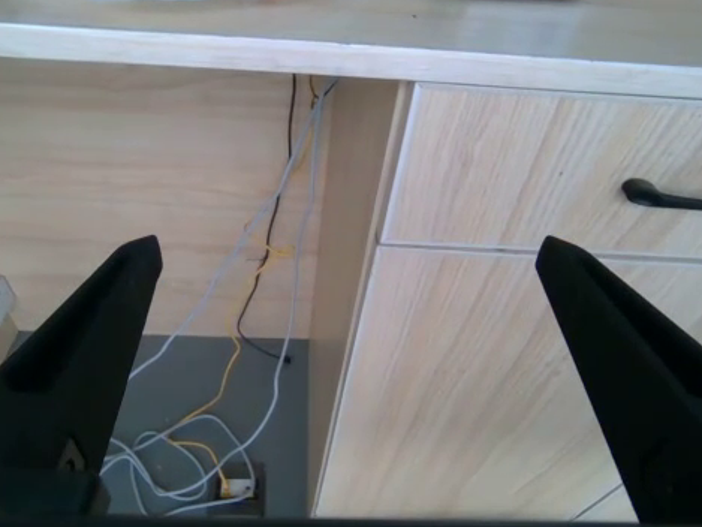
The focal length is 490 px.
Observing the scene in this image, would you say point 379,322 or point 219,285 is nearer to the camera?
point 379,322

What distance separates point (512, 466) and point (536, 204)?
0.492 meters

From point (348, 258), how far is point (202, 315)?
2.552 ft

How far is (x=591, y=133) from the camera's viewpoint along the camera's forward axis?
330 mm

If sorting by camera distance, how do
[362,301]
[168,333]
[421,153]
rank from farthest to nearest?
[168,333] → [362,301] → [421,153]

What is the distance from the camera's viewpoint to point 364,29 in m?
0.282

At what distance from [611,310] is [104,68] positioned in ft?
2.767

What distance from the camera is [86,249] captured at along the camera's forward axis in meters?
1.033

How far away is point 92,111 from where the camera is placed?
2.636 feet

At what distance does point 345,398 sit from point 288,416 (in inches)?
23.91

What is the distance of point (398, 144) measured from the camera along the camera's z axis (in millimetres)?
329

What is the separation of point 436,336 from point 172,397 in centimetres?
83.5

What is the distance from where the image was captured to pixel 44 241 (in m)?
1.018

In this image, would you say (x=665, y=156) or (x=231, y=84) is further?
(x=231, y=84)

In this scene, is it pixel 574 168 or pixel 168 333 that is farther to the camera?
pixel 168 333

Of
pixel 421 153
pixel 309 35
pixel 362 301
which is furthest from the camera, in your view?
pixel 362 301

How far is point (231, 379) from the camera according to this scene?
3.838 ft

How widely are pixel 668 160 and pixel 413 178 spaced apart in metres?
0.170

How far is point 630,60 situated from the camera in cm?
29.5

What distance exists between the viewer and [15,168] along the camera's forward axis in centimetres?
88.3

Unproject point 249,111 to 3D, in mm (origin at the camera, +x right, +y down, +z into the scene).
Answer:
(-166, -246, 808)

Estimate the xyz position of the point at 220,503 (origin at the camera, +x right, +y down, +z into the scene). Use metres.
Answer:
(-0.270, 0.502, 1.005)

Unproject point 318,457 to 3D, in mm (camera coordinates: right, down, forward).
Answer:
(-51, 304, 764)
